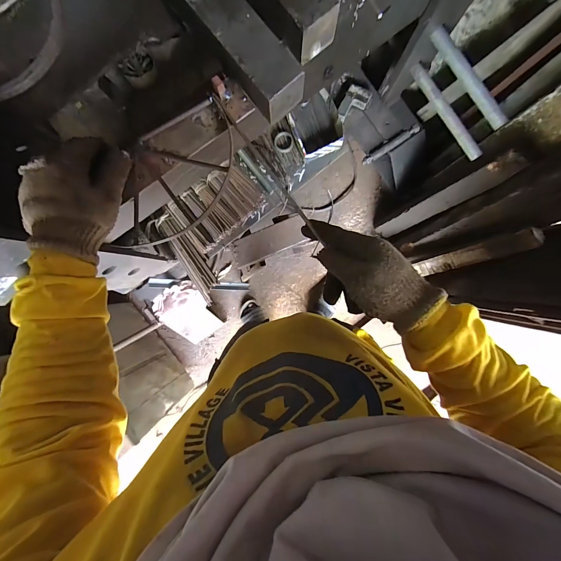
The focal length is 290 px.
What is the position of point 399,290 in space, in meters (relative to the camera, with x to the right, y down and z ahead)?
(0.118, 0.010, 0.285)

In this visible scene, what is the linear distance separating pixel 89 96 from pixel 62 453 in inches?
62.26

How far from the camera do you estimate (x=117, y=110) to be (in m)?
1.30

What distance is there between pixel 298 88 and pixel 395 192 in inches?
42.07

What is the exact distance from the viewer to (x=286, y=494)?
0.15m

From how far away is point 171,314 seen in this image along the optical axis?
1.11 meters

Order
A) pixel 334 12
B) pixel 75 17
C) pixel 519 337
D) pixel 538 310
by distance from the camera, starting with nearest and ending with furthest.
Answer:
pixel 334 12 → pixel 75 17 → pixel 538 310 → pixel 519 337

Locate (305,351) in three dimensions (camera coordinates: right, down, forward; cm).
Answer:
(2.7, 7.6, 30.8)

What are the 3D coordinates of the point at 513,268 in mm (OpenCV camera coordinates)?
(727, -36, 898)

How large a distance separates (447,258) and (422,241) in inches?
4.60

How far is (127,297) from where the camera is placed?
1.25 m

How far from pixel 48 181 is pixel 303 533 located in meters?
0.36

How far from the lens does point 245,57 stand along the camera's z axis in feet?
0.99

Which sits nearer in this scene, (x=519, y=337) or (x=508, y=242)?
(x=508, y=242)

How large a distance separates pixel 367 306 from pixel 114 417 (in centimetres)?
28.7

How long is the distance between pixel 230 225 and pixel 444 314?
2.296ft

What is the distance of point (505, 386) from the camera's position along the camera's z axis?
0.28 m

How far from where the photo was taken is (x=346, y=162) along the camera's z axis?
1279 mm

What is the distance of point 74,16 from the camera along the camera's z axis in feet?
1.38

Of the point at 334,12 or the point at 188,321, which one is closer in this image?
the point at 334,12

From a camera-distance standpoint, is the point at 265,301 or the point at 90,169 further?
the point at 265,301

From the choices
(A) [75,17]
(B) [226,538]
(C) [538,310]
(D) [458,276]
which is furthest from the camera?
(D) [458,276]

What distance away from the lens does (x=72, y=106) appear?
130.0 centimetres
